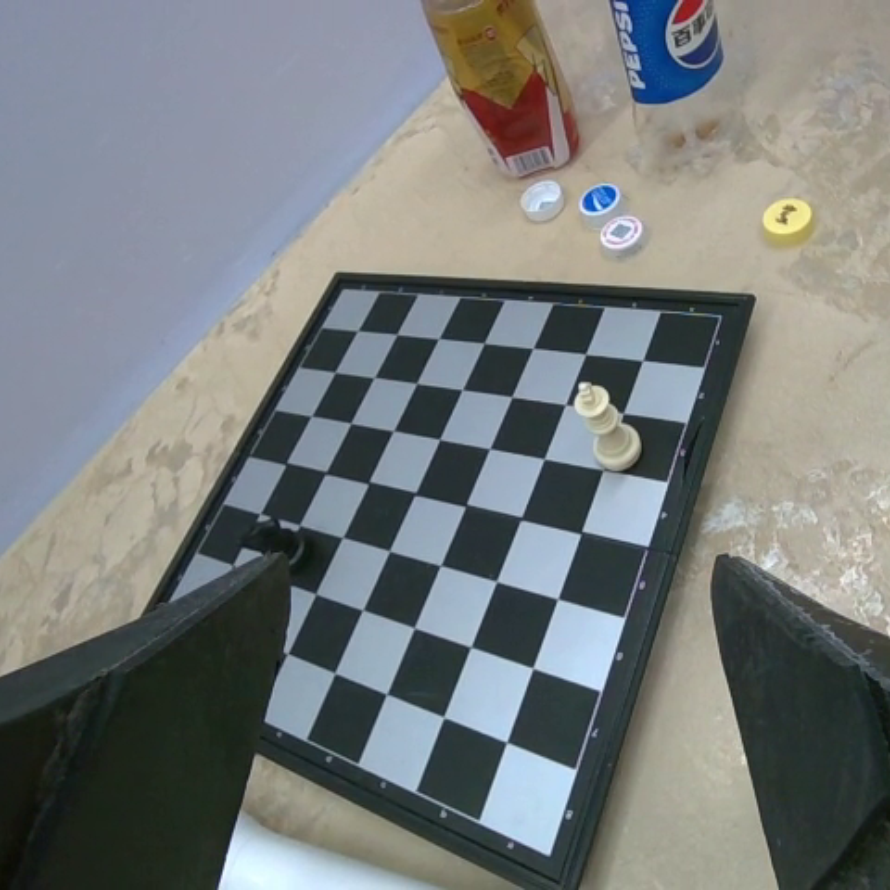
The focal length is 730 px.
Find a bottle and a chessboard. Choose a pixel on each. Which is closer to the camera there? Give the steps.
Bottle: pixel (508, 82), depth ≈ 49.0 cm
Chessboard: pixel (483, 573), depth ≈ 37.8 cm
Depths: 37.8 < 49.0
Answer: chessboard
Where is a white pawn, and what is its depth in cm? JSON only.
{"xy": [614, 445], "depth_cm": 36.7}
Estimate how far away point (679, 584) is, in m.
0.36
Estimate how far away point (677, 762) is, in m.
0.32
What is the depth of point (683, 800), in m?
0.31
